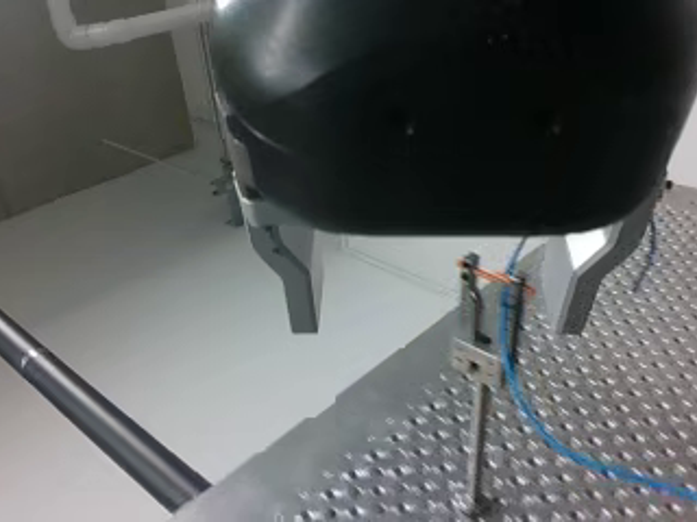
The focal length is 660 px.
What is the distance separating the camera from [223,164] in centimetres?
216.3

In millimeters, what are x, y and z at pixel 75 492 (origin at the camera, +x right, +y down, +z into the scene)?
(-544, 463, 1344)

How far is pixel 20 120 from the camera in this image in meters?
2.38

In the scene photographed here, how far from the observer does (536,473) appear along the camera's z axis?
0.40m

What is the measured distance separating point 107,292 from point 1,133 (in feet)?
2.73

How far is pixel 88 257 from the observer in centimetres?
212.7

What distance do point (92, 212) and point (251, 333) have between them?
1.02 metres

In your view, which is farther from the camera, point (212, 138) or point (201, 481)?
point (212, 138)

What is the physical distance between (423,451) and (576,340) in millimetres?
168

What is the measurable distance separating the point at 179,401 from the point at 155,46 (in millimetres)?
1615

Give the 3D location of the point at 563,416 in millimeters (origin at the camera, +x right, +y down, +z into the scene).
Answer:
(147, 107, 444)

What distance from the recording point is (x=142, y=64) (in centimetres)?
260.1

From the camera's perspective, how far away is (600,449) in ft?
1.36

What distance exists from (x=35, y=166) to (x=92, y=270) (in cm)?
65.2

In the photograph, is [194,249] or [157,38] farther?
[157,38]

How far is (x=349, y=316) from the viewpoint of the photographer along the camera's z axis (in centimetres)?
173.4

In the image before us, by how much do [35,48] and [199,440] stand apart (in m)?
1.62

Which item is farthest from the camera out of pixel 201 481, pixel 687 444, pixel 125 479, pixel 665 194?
pixel 125 479

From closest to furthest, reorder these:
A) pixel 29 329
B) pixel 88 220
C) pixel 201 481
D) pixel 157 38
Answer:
pixel 201 481 < pixel 29 329 < pixel 88 220 < pixel 157 38

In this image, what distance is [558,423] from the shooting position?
1.435ft

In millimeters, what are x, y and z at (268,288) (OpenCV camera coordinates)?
(-224, 77, 1883)

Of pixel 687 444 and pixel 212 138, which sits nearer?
pixel 687 444

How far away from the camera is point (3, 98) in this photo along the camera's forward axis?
2324 mm
